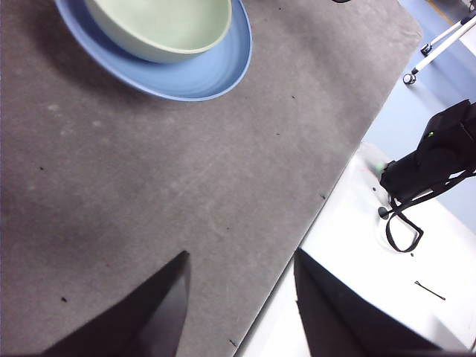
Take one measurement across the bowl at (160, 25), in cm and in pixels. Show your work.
Actual size ≈ 12.4 cm
Edge pixels: (103, 31), (227, 31)
Apparent size = 227 - 103 = 124 px
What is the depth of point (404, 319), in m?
0.438
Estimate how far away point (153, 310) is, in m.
0.084
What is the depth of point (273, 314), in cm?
36.4
